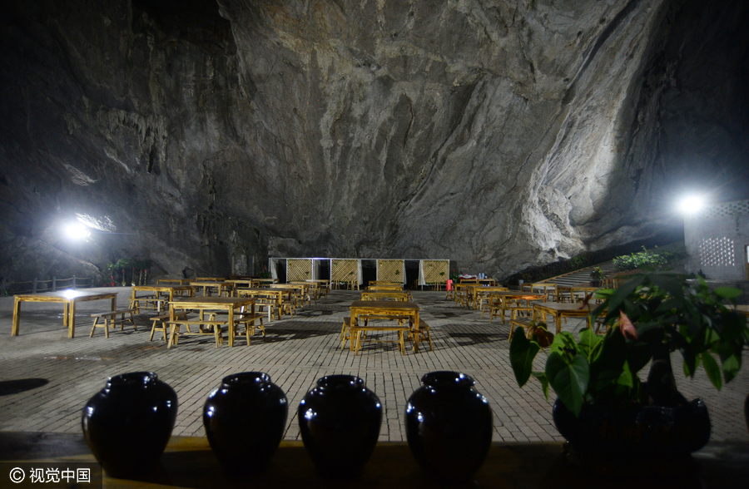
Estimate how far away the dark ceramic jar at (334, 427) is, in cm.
134.8
